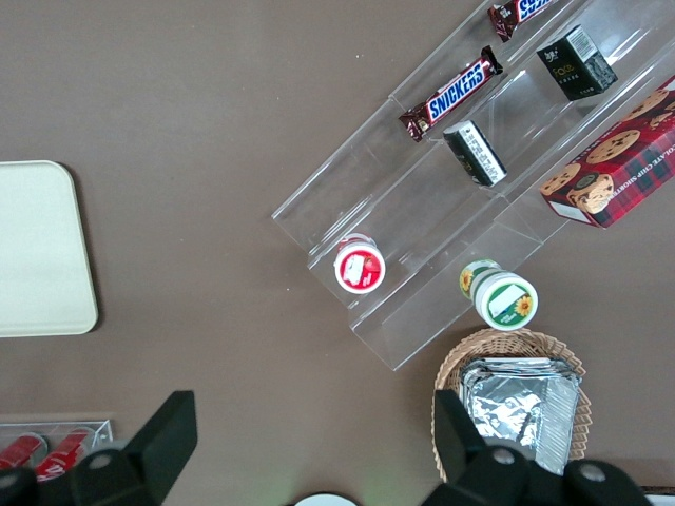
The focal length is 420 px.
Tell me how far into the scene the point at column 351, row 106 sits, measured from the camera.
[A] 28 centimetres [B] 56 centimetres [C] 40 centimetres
[B] 56 centimetres
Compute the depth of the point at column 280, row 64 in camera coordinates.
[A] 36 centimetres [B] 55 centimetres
[B] 55 centimetres
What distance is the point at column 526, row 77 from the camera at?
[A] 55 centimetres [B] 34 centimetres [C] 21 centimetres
[A] 55 centimetres
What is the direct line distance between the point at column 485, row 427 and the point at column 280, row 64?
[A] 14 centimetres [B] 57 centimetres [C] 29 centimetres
[B] 57 centimetres
